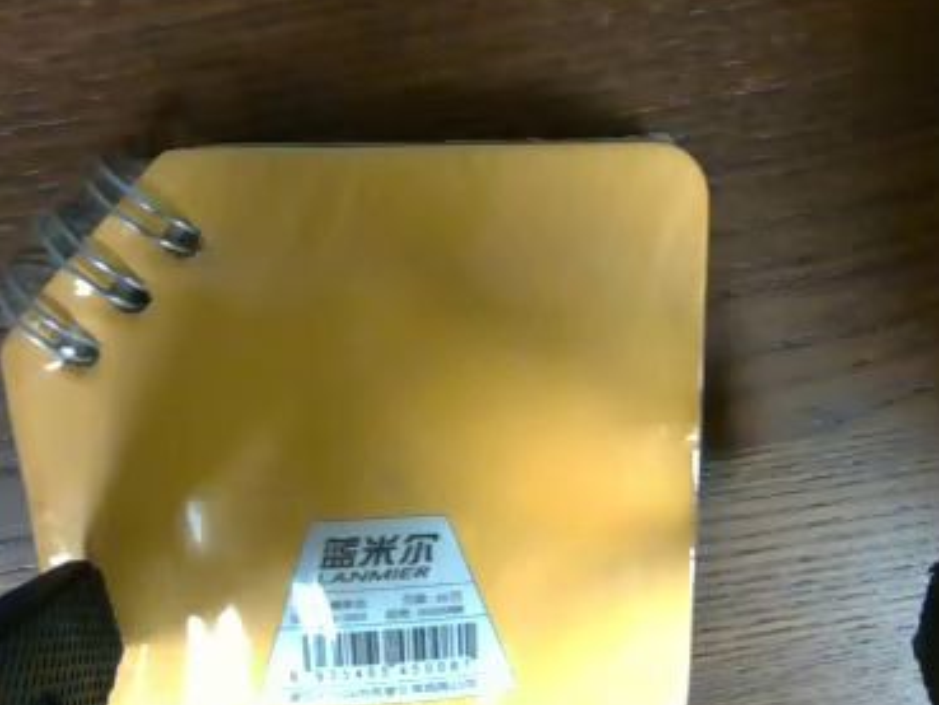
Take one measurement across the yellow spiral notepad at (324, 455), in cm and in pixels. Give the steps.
True size ≈ 7.9 cm
Edge pixels: (20, 461), (697, 449)
Size in pixels = √((697 − 20)² + (461 − 449)²) = 677 px
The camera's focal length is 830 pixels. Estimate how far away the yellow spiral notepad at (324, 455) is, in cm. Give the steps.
Distance from the camera = focal length × true size / size in pixels = 830 × 7.9 / 677 = 9.7 cm
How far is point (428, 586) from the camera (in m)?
0.101
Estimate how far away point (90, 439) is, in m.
0.093
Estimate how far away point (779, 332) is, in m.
0.115
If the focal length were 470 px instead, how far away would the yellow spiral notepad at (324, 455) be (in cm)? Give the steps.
Distance from the camera = focal length × true size / size in pixels = 470 × 7.9 / 677 = 5.5 cm
